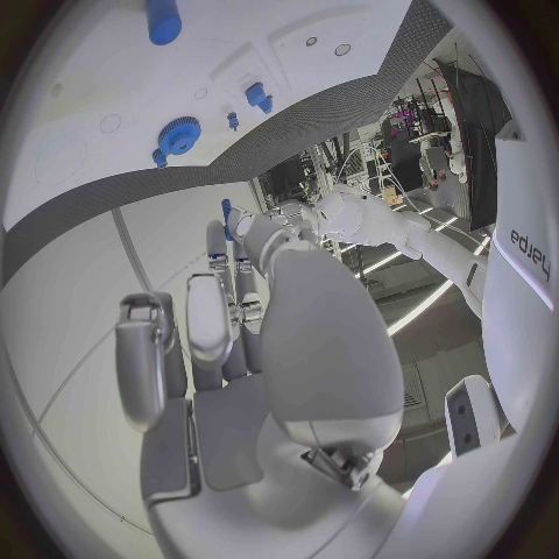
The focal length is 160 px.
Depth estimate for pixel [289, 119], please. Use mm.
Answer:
That's 269 millimeters.
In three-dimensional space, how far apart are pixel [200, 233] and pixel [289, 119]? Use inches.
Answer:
It comes to 37.1 inches.
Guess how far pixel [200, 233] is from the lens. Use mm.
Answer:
Looks like 1035 millimeters.
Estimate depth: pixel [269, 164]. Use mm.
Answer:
Estimated at 570 millimeters.
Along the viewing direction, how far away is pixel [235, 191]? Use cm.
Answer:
The depth is 132.9 centimeters.
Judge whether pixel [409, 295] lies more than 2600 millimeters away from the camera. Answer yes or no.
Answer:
yes
